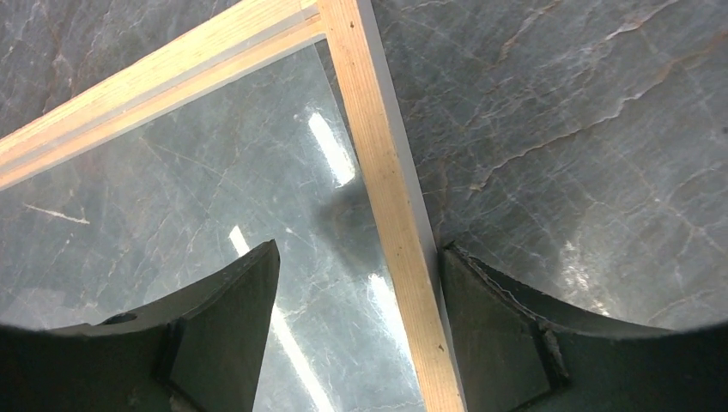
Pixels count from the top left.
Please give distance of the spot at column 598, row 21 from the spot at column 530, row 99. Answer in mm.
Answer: 31 mm
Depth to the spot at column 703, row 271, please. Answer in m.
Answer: 0.12 m
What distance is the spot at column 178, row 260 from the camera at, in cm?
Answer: 21 cm
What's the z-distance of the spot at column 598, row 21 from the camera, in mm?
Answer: 123 mm
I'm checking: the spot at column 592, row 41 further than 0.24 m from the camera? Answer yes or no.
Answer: no
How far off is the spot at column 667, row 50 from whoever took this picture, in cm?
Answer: 12 cm
